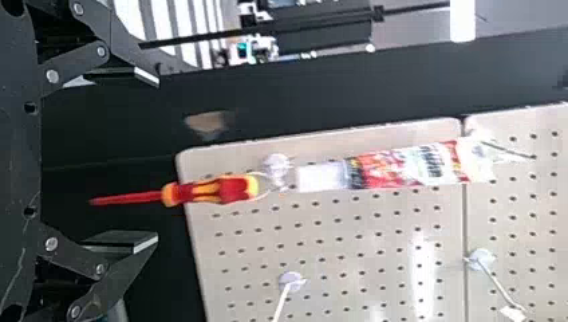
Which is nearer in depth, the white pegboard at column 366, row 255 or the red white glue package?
The red white glue package.

